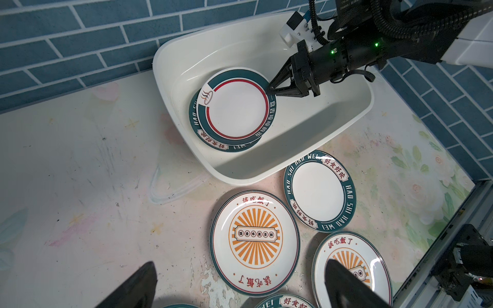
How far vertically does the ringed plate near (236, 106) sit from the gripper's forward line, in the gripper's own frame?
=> Up 16 mm
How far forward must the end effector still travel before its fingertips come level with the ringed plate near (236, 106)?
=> About 355 mm
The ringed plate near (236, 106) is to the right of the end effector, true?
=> No
